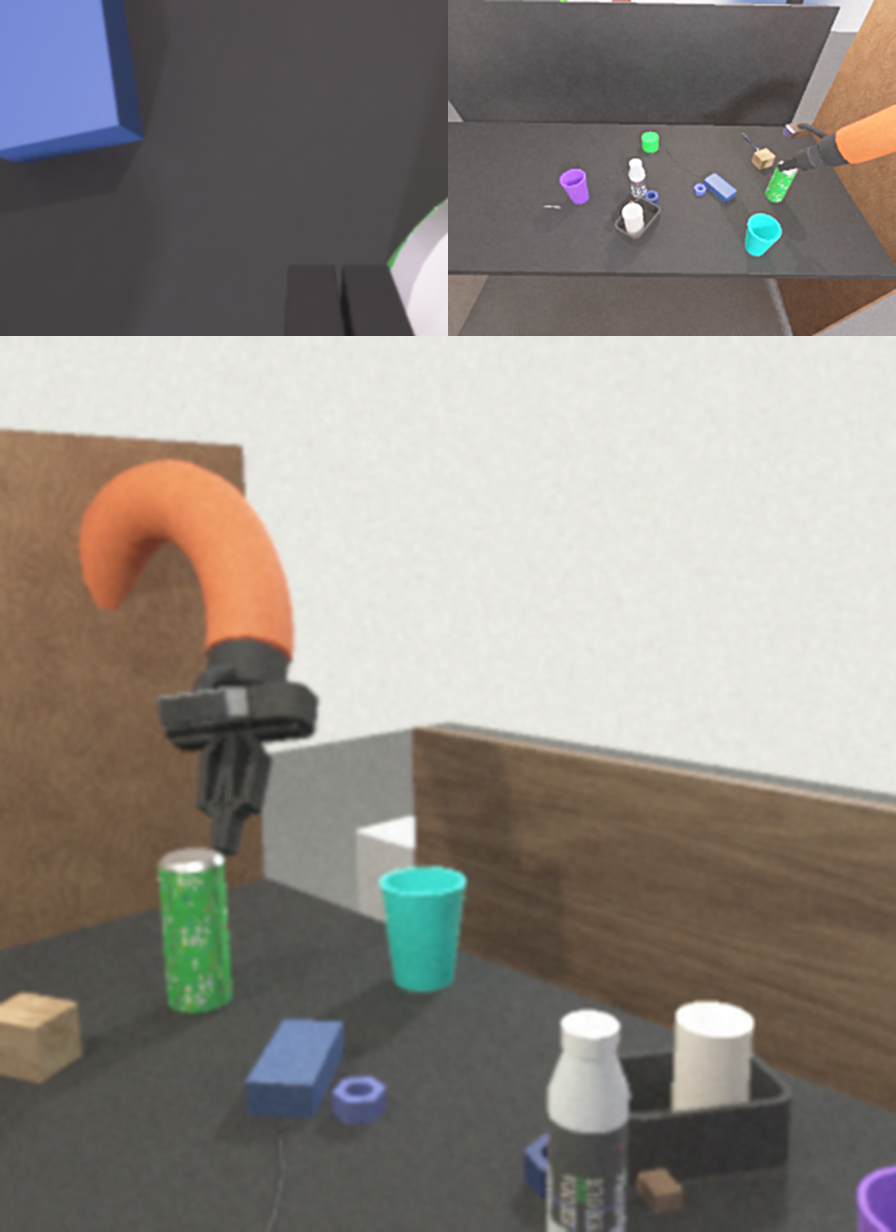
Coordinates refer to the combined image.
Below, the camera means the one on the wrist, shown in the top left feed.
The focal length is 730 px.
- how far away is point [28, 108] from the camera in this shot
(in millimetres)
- Around 247 mm.
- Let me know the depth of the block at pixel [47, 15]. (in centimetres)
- Around 25.0 cm.
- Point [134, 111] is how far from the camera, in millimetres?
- Around 260 mm.
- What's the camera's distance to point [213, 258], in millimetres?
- Around 253 mm.
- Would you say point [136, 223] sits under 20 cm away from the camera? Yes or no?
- No.
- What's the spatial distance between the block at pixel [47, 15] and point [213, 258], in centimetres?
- Around 10.0 cm.
